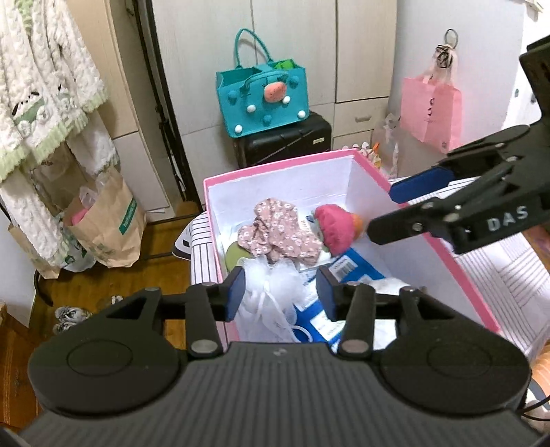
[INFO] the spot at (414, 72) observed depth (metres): 0.909
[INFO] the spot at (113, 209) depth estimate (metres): 0.815
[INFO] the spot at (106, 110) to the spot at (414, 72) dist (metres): 1.329
